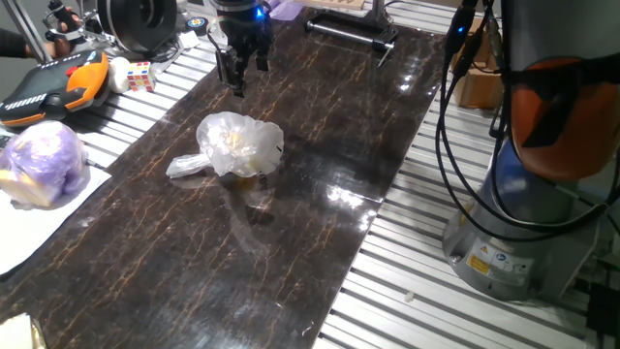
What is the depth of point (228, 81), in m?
0.76
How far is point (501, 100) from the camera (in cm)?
53.7
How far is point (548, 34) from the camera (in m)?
0.46
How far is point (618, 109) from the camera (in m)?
0.46
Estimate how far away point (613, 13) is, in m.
0.43
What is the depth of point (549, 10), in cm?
44.5
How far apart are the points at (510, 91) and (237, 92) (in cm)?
45.8
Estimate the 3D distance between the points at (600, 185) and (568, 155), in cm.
5.8
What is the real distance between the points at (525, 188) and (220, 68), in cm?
49.8
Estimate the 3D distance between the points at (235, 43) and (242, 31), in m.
0.03
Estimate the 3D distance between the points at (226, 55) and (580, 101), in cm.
50.3
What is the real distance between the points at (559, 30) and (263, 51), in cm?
51.8
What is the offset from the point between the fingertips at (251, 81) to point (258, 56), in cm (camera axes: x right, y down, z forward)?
1.2, -4.9, 0.7
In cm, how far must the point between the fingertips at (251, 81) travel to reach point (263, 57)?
5.1
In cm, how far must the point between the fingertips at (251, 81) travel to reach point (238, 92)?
5.3
